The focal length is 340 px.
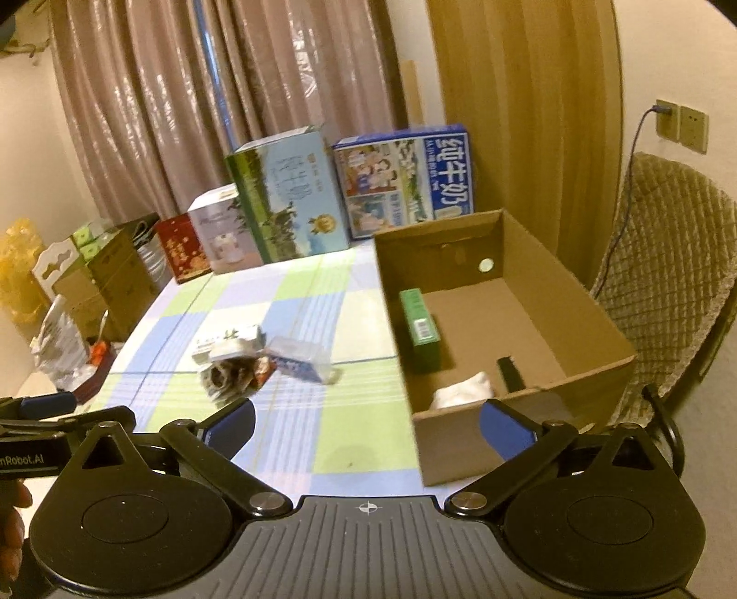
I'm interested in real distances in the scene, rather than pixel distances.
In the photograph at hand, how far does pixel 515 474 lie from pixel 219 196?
0.78 metres

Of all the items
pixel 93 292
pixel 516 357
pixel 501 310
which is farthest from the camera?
pixel 93 292

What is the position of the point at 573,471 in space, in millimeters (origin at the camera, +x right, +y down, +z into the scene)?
(55, 40, 73)

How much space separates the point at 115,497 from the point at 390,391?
404 millimetres

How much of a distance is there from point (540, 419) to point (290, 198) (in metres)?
0.61

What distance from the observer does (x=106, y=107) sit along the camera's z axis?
46.88 inches

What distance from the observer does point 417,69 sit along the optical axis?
82.7 centimetres

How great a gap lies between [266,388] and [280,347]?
0.231 ft

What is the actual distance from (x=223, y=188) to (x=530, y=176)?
29.09 inches

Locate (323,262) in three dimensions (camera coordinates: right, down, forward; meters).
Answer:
(-0.091, -0.119, 0.724)

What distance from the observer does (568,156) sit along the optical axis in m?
0.69

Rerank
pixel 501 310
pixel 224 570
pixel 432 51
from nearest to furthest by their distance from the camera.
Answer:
pixel 224 570
pixel 501 310
pixel 432 51

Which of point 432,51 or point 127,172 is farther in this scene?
point 127,172

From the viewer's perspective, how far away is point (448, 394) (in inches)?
14.19

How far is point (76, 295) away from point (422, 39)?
1476mm

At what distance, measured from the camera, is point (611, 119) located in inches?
24.03

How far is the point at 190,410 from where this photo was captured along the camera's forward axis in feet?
1.53

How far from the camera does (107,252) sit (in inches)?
44.16

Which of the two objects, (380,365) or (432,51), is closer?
(380,365)

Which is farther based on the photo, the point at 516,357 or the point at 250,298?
the point at 250,298

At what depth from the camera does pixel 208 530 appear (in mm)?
45

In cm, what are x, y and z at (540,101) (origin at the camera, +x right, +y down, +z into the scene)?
(40.5, -50.6, 61.4)

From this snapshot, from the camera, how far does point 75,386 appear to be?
0.89 meters
